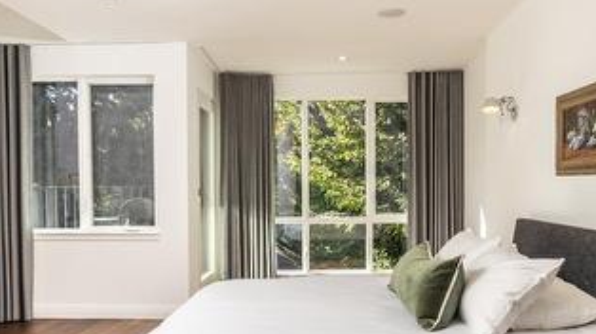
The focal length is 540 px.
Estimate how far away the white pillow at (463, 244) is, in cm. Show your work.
Opposite edges: (434, 256), (500, 238)
Physical span: about 40.2 cm
Span in pixels = sqrt((500 - 434)^2 + (256 - 238)^2) = 68 px
Depth = focal length * physical span / span in pixels = 540 * 40.2 / 68 = 319.2 cm
